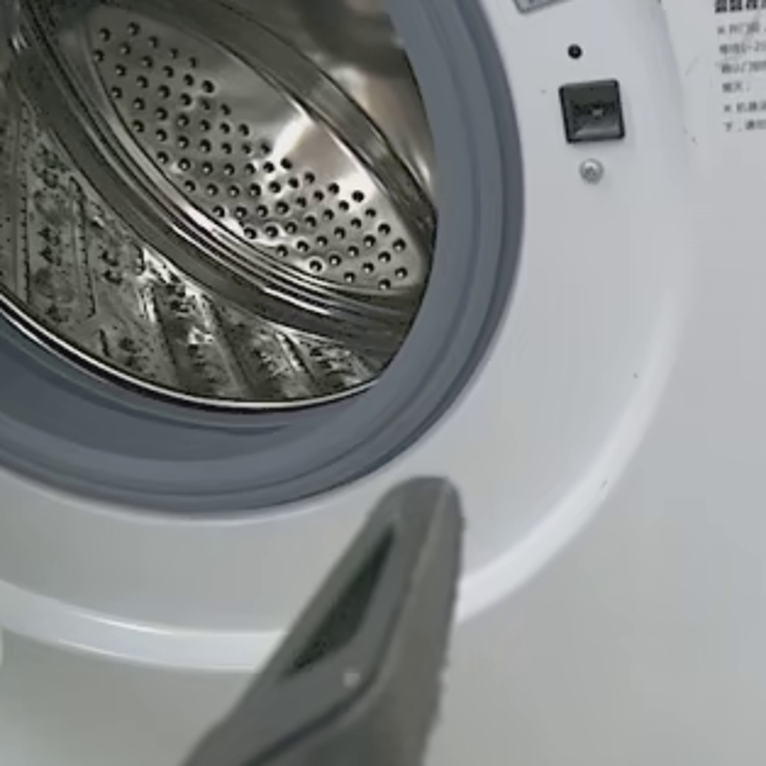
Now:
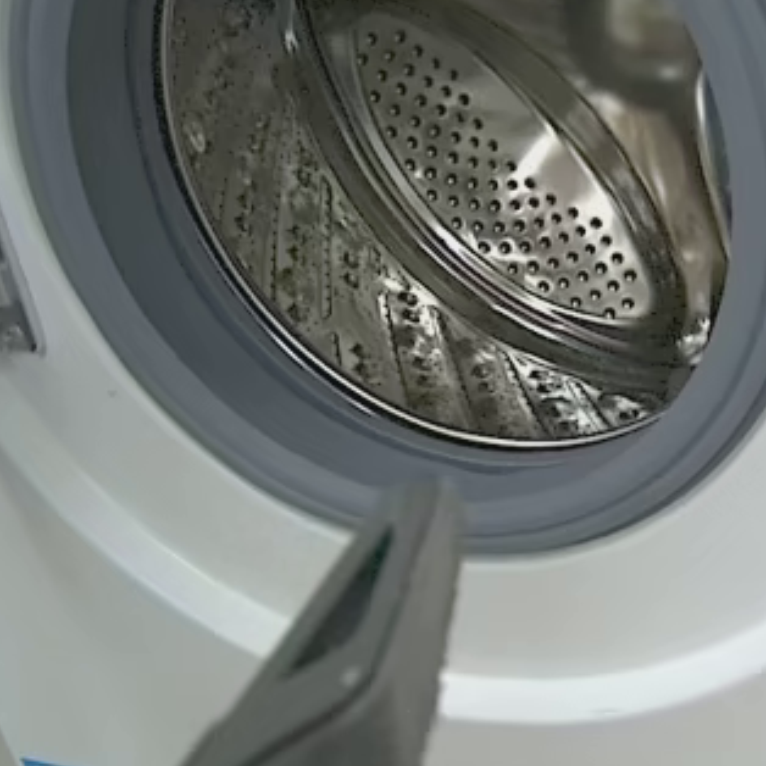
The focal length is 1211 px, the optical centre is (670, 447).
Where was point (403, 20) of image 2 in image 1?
[135, 13]
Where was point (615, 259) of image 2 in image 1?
[383, 231]
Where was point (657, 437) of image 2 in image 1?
[400, 371]
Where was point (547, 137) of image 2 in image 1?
[298, 118]
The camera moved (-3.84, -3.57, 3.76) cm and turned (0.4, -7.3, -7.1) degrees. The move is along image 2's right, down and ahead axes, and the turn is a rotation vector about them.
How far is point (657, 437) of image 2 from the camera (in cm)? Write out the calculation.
Match in image 1: (400, 371)
Lens distortion: small
With the camera's turn undone = (400, 371) rotated by (-0.4, 7.3, 7.1) degrees = (569, 358)
Parallax in x = 569 − 657 = -88 px
Pixels from centre = 569 − 670 = -101 px
Depth = (focal length × move right − pixels from centre × move ahead) / parallax = (1211 × (-3.84) − (-101) × 3.76) / (-88) = (-4650.24 − (-379.76)) / (-88) = -4270.48 / (-88) = 48.5 cm
